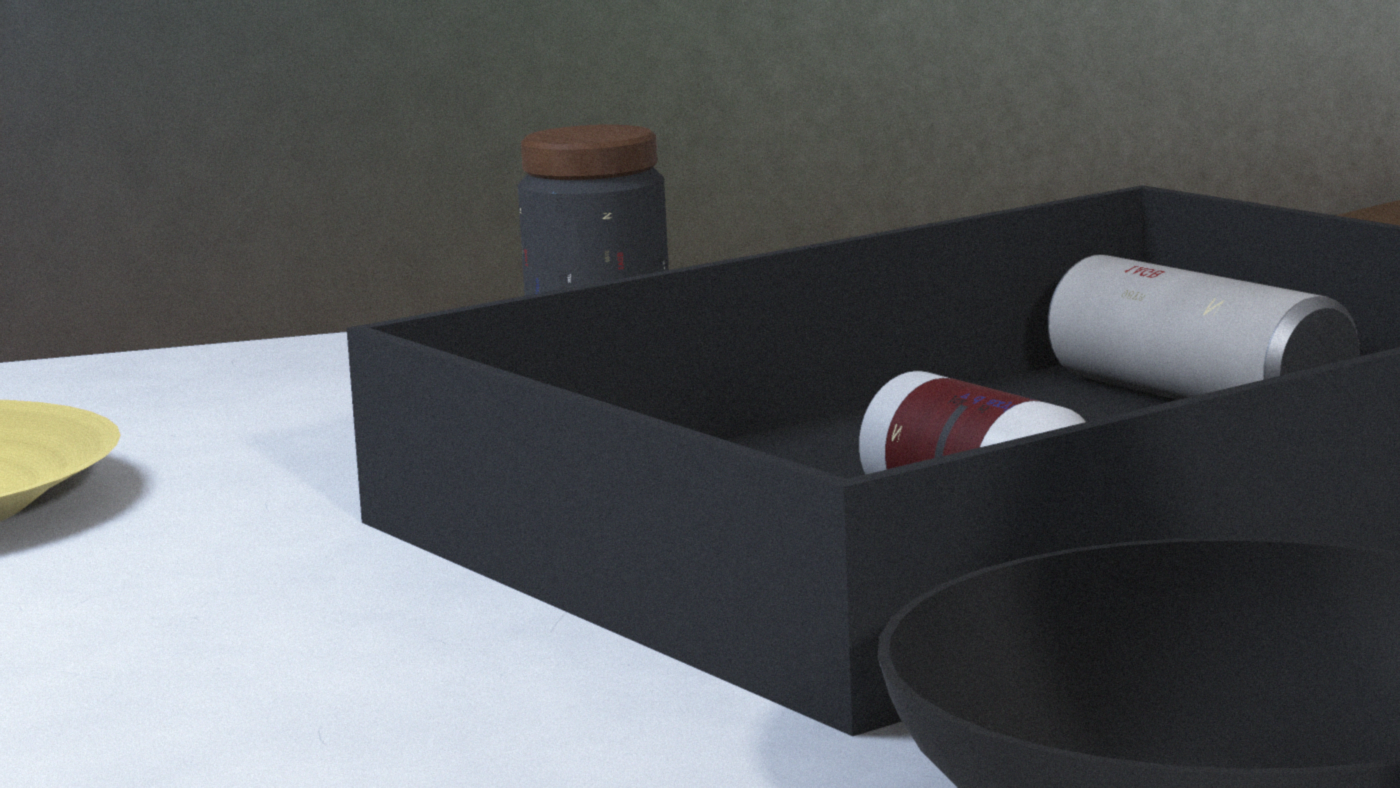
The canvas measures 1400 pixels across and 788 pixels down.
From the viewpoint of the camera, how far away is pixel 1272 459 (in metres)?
0.892

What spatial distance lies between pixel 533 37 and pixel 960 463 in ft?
11.070

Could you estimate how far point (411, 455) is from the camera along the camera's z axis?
100.9 cm

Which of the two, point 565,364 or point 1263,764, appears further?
point 565,364

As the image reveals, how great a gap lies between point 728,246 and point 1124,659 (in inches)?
144.03

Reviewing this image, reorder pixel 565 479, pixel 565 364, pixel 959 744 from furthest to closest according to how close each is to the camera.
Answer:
pixel 565 364
pixel 565 479
pixel 959 744

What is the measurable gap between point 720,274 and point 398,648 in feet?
0.889

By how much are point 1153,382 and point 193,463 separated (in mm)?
395

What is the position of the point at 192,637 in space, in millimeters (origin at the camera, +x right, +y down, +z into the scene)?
(-168, 81, 928)

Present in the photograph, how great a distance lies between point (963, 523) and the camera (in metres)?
0.821

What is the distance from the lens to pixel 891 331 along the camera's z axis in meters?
1.176

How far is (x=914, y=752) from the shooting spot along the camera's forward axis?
2.613ft

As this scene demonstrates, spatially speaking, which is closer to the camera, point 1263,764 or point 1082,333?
point 1263,764

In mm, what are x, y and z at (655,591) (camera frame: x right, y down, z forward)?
(-14, 62, 887)

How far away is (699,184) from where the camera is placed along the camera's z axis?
438.5cm

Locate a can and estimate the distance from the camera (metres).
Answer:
(1188, 328), 1.123 metres

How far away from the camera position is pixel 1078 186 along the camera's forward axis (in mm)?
4964

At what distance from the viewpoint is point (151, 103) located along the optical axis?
373.4 cm
